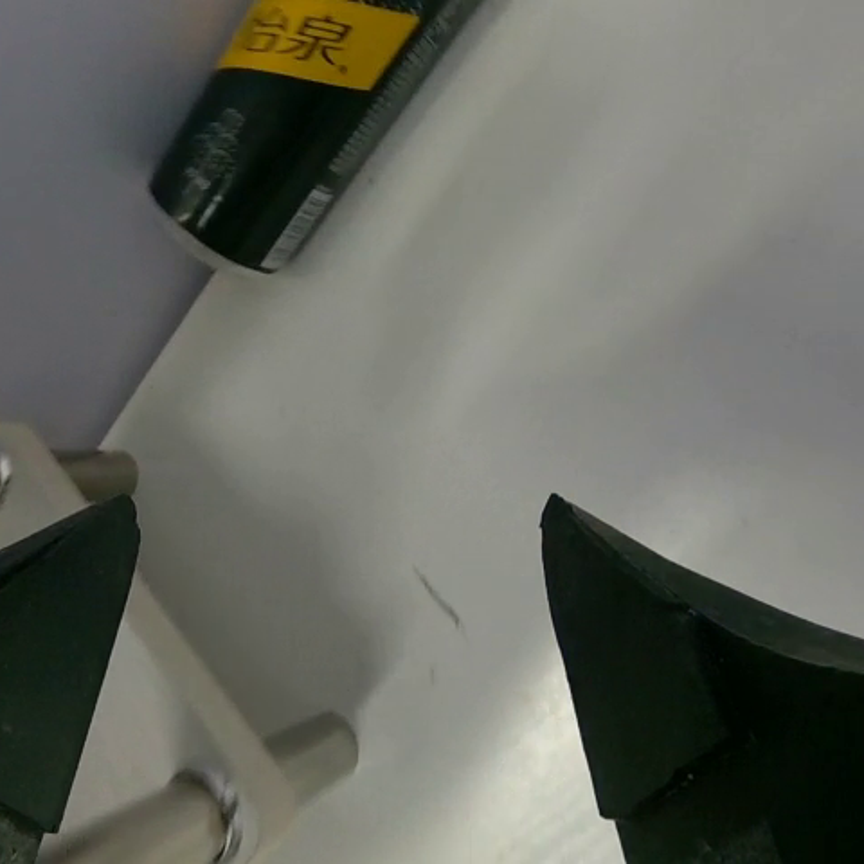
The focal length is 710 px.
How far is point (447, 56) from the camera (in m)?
0.245
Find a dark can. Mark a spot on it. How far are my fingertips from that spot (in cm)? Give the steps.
Where the fingertips would meet: pixel (336, 516), depth ≈ 14.9 cm
Dark can: pixel (317, 76), depth ≈ 22.5 cm
Forward = object depth − fingertip depth = 22.5 − 14.9 = 7.6 cm
Right of the fingertips ≈ -0.9 cm
Down from the fingertips ≈ -13.1 cm
Distance = √(forward² + right² + down²) = √(7.6² + (-0.9)² + (-13.1)²) = 15.2 cm
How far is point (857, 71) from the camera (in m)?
0.180
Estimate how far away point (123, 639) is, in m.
0.231
